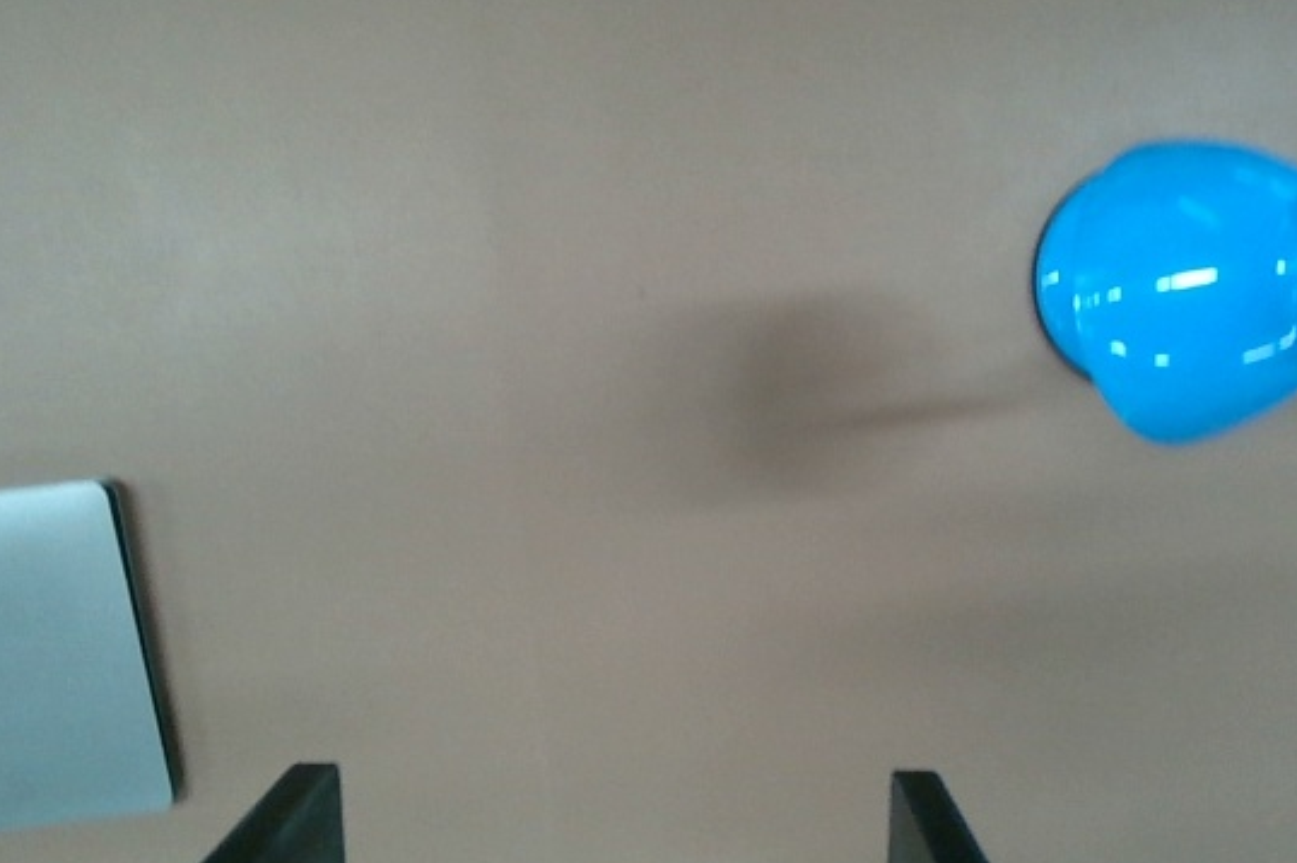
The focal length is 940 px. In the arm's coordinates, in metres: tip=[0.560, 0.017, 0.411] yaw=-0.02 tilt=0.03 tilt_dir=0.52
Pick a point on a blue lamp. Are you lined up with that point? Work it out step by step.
Blue lamp: pixel (1206, 276)
Spot straight below the gripper: (645, 478)
Gap right in the image ≈ 0.203 m
Gap up in the image ≈ 0.102 m
Image right, in the arm's axes = (cos(yaw), sin(yaw)) = (cos(-0.02), sin(-0.02)) = (1.000, -0.020)
Image up, in the arm's axes = (-sin(yaw), cos(yaw)) = (0.020, 1.000)
Move = gap right × image right + gap up × image up = 0.203 × (1.000, -0.020) + 0.102 × (0.020, 1.000) = (0.205, 0.098) m
New position = tip + move = (0.560, 0.017) + (0.205, 0.098) = (0.765, 0.115) m
Distance to move = √(0.205² + 0.098²) = 0.227 m
Lined up (within 0.02 m)? 0.227 ≥ 0.02, so no
